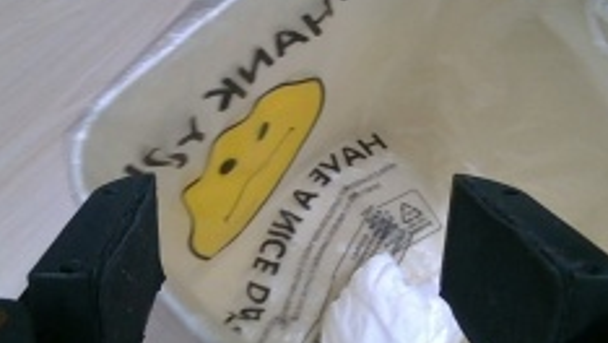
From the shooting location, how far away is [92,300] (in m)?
0.069

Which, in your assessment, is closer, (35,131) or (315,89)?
(315,89)

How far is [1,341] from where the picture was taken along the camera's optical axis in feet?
0.201

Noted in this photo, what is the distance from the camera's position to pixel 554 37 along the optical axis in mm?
198

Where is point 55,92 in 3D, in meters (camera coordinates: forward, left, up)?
(0.326, 0.148, 0.047)

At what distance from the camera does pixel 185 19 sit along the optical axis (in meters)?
0.162

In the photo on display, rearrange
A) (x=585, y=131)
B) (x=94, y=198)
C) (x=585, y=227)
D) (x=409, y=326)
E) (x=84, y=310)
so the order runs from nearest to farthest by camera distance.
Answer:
(x=84, y=310) < (x=94, y=198) < (x=585, y=131) < (x=585, y=227) < (x=409, y=326)

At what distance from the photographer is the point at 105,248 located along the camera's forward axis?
0.075 meters

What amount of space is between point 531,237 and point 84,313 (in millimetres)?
62

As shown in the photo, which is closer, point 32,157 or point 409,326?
point 409,326

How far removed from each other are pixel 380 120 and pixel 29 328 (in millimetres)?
237

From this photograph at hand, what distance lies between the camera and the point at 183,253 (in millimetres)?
220

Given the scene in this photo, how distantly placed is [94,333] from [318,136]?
210mm

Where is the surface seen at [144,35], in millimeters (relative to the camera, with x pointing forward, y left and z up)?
(351, 101, 86)

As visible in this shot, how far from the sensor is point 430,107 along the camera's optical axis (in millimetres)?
263

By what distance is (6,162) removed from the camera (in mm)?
301

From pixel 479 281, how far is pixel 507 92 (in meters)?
0.150

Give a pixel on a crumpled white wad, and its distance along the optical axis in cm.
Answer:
(388,339), 25.8 cm
